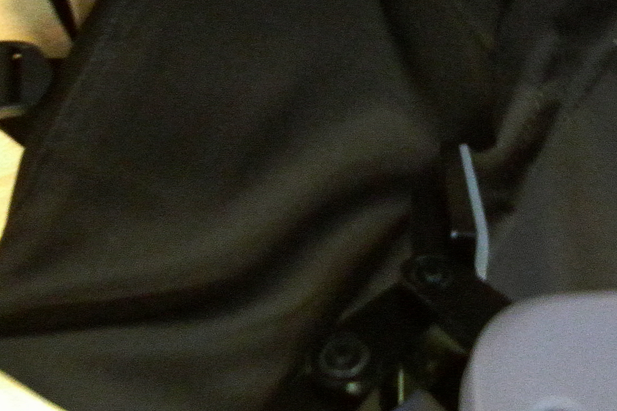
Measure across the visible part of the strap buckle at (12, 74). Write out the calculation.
Real span: about 3.5 cm
Edge pixels: (12, 41), (12, 117)
Span in the image = 117 - 41 = 76 px
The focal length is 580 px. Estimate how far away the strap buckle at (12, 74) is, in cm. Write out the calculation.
Depth = focal length * real span / span in the image = 580 * 3.5 / 76 = 26.7 cm
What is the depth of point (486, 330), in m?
0.08
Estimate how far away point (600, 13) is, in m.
0.32
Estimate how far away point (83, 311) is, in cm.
28.4
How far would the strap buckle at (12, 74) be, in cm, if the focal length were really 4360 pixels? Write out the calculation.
Depth = focal length * real span / span in the image = 4360 * 3.5 / 76 = 200.8 cm
